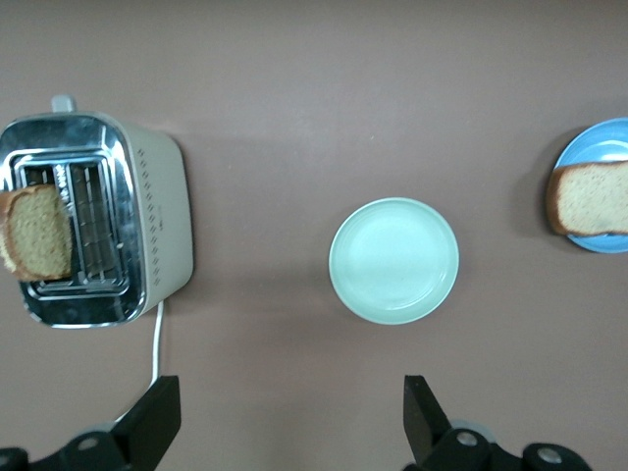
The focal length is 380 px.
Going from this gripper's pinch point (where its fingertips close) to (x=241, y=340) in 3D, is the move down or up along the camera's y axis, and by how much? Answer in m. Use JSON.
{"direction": "down", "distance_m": 0.106}

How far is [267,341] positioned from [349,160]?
1.070 ft

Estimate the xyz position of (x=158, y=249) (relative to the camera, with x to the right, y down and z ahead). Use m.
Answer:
(-0.200, 0.013, 0.478)

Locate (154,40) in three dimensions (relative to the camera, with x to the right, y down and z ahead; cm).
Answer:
(-24.7, -30.2, 57.2)

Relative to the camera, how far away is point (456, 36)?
56.0cm

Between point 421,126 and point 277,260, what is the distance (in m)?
0.307

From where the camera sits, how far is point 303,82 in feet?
1.887

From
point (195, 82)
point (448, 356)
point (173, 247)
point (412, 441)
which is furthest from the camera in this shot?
point (448, 356)

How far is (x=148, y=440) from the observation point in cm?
12.3

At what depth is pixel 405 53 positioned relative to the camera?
565mm

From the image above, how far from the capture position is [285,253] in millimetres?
614

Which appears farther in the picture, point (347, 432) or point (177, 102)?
point (347, 432)

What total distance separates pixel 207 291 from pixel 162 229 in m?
0.170

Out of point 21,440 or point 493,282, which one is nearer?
point 493,282

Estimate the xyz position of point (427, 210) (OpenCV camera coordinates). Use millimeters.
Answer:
(168, -45, 579)

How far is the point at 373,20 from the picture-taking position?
22.03 inches

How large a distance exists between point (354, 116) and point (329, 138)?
5.1 centimetres

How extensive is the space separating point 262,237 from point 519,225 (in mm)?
408

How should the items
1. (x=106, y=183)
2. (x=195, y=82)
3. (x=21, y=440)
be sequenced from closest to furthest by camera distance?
(x=106, y=183), (x=195, y=82), (x=21, y=440)

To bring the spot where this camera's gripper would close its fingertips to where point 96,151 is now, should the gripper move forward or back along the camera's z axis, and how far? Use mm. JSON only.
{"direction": "forward", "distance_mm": 252}

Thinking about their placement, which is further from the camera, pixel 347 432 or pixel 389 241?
pixel 347 432

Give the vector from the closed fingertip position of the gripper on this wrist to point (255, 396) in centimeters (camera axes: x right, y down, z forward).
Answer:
(-9.6, 20.8, 48.6)

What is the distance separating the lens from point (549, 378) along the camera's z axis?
2.069ft

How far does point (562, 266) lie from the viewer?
604 mm

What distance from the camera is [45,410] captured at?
66.6 cm

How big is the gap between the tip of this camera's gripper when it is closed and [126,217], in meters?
0.347

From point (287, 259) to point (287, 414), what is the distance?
27.3cm
